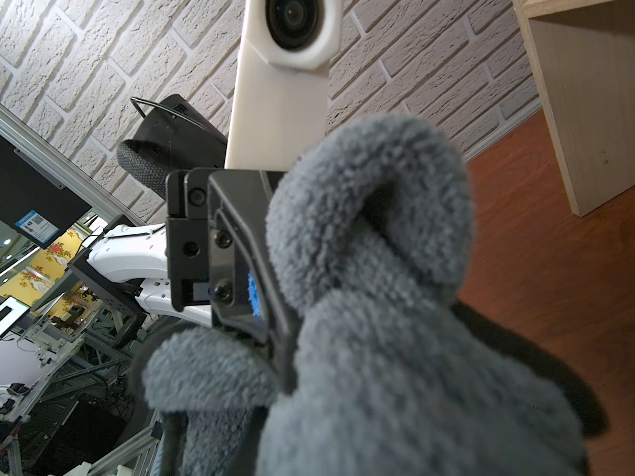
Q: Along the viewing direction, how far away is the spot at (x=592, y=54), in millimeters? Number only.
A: 262
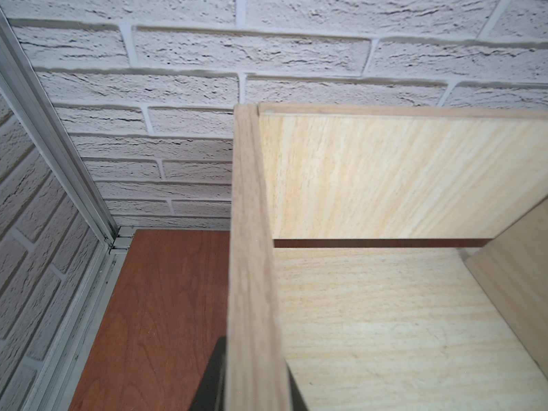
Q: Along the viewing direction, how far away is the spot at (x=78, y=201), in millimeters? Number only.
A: 397
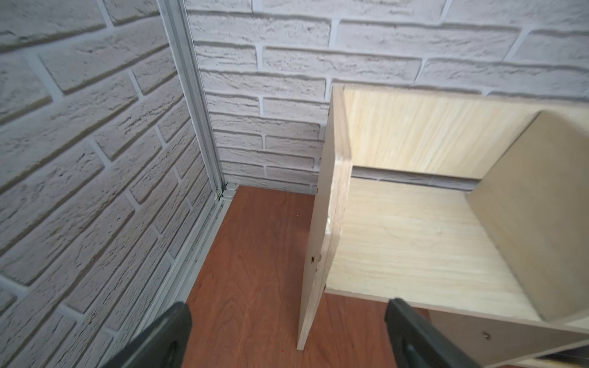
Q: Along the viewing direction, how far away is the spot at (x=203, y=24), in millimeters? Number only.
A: 406
